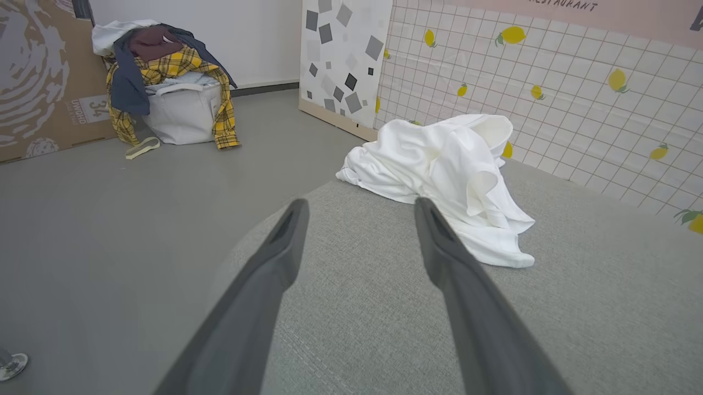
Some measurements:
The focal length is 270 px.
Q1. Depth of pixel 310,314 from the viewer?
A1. 0.220 metres

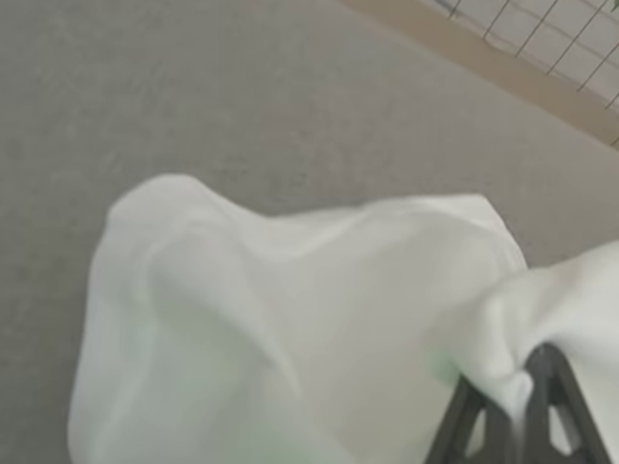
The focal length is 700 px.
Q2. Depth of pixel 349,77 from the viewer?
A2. 0.330 metres

